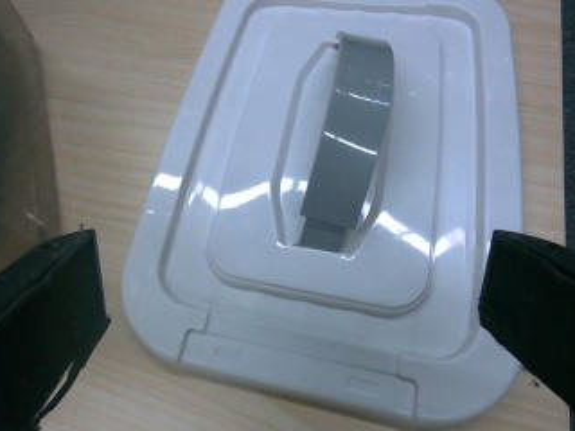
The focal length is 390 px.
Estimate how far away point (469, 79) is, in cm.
21.3
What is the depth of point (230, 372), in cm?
15.5
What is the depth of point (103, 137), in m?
0.224
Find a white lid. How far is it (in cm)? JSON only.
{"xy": [345, 329], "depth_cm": 16.2}
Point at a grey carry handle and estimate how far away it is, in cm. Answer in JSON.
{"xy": [353, 131], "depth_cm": 15.9}
